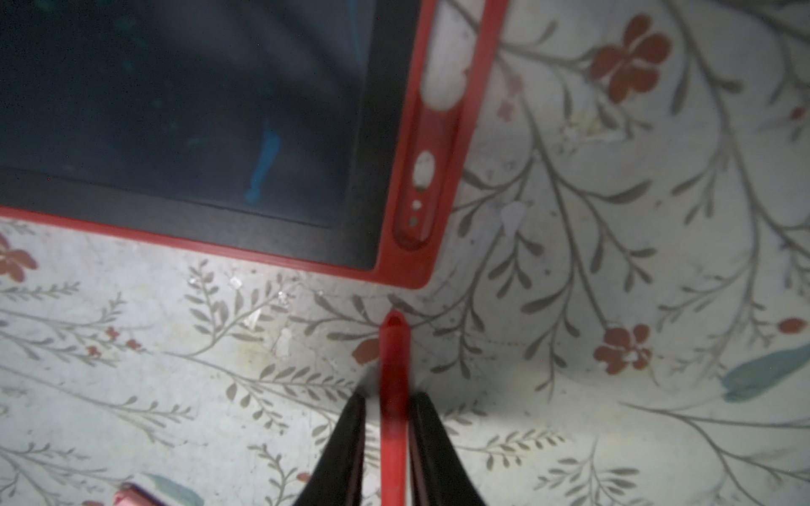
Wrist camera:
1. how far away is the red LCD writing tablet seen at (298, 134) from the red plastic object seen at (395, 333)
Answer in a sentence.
It comes to 5.5 cm.
